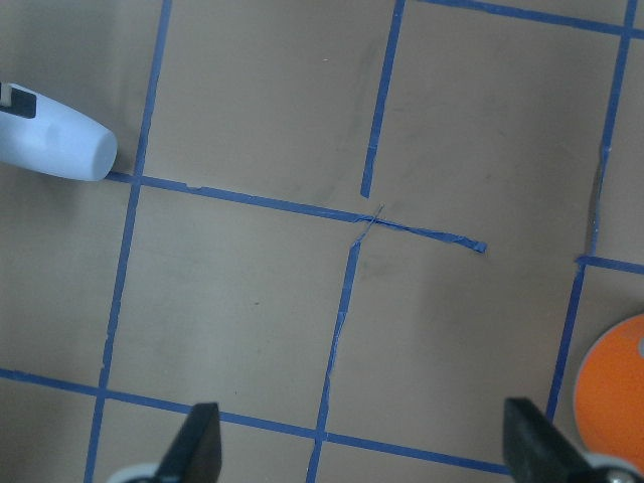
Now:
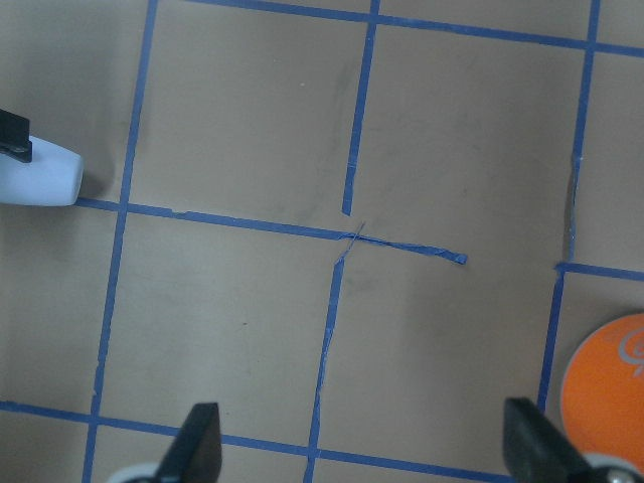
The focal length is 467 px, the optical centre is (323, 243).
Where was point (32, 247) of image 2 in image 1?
[43, 216]
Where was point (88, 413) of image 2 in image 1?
[95, 386]
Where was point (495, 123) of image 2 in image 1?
[523, 108]
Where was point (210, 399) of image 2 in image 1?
[219, 378]
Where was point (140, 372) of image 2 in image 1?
[149, 348]
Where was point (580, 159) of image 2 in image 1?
[608, 150]
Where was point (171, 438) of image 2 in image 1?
[178, 414]
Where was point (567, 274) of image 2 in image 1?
[587, 267]
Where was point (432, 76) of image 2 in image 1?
[460, 57]
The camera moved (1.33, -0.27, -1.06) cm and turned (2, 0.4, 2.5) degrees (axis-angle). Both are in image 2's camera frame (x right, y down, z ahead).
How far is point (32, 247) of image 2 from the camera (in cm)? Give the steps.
Same point in image 1: (43, 216)
Lens distortion: small
Corrected for the turn = (43, 216) rotated by (-2, -0.4, -2.5) degrees = (38, 245)
Parallax in x = 38 - 32 = 6 px, too small to triangulate
Estimated depth ≈ 51.8 cm
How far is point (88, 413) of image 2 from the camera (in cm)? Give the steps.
Same point in image 1: (95, 386)
Lens distortion: small
Corrected for the turn = (95, 386) rotated by (-2, -0.4, -2.5) degrees = (95, 415)
Parallax in x = 95 - 88 = 7 px, too small to triangulate
Estimated depth ≈ 51.6 cm
